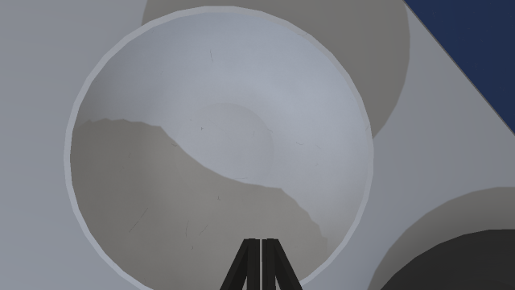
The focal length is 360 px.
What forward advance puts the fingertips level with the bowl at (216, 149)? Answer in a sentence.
Projected onto the approach axis, the distance from the fingertips to the bowl at (216, 149) comes to 0.115 m.
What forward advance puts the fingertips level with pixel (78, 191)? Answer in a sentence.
Projected onto the approach axis, the distance from the fingertips to pixel (78, 191) comes to 0.065 m.
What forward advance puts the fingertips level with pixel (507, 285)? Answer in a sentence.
Projected onto the approach axis, the distance from the fingertips to pixel (507, 285) comes to 0.092 m.
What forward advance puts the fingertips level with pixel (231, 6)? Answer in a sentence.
Projected onto the approach axis, the distance from the fingertips to pixel (231, 6) comes to 0.103 m.
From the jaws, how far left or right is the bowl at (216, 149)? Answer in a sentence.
The side-to-side move that centers the gripper on the bowl at (216, 149) is 0.027 m left.
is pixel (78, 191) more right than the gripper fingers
No
